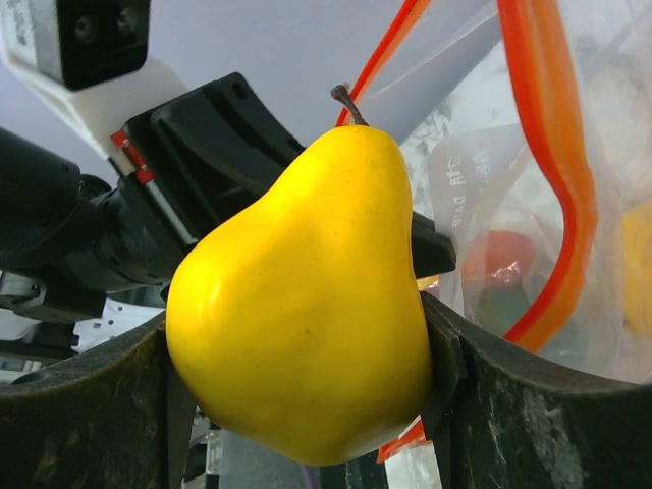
Q1. what depth is the spot at pixel (x=103, y=34) at
[A] 67.6 centimetres [B] 14.1 centimetres [C] 23.8 centimetres [D] 40.2 centimetres
A1. [B]

Q2. The spot at pixel (x=429, y=426) or the spot at pixel (x=241, y=292): which one is nearer the camera?
[A] the spot at pixel (x=241, y=292) [B] the spot at pixel (x=429, y=426)
A2. [A]

Q3. Which of the spot at pixel (x=182, y=59) and the spot at pixel (x=250, y=274) is at the front, depth-wise?
[A] the spot at pixel (x=250, y=274) [B] the spot at pixel (x=182, y=59)
A3. [A]

